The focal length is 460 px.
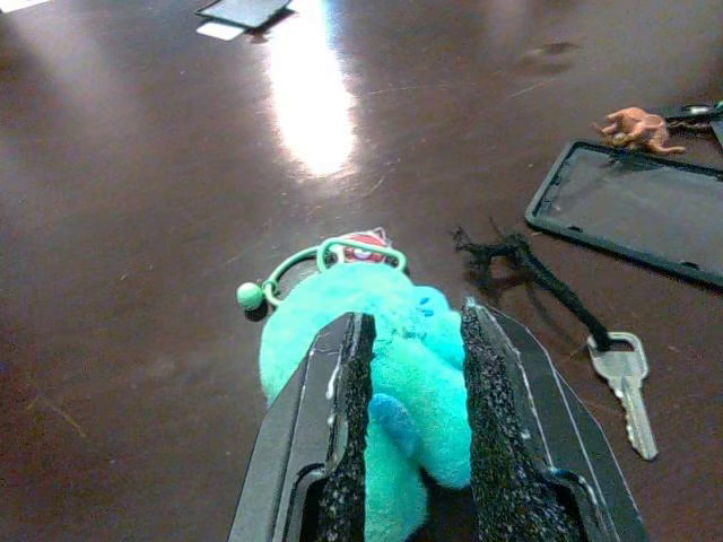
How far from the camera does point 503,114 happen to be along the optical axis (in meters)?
0.278

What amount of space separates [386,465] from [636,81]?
268 millimetres

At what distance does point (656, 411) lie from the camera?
0.161m

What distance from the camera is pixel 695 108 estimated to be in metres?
0.243

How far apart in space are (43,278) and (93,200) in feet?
0.204

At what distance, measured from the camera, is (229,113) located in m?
0.333

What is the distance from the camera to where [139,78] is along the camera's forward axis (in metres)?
0.391

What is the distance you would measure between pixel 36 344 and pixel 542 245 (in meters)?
0.249

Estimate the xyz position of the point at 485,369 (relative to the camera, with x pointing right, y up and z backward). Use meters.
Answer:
(0.023, -0.020, -0.089)

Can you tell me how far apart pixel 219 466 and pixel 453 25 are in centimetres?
34.3

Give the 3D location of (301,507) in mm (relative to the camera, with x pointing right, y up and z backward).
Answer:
(-9, -32, -62)

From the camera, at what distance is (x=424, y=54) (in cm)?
33.6

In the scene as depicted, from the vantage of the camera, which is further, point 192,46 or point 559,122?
point 192,46

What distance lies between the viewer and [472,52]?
1.073 ft

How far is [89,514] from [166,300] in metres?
0.096

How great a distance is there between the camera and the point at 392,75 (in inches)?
12.89

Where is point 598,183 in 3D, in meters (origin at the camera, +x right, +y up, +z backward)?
(0.116, 0.042, -0.229)

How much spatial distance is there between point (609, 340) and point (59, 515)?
218mm

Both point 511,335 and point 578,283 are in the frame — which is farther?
point 578,283

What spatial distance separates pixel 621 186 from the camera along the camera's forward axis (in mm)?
226

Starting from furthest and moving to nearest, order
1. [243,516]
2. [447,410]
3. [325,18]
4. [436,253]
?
1. [325,18]
2. [436,253]
3. [447,410]
4. [243,516]

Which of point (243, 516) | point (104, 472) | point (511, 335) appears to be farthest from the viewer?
point (104, 472)

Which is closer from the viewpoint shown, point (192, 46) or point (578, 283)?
point (578, 283)
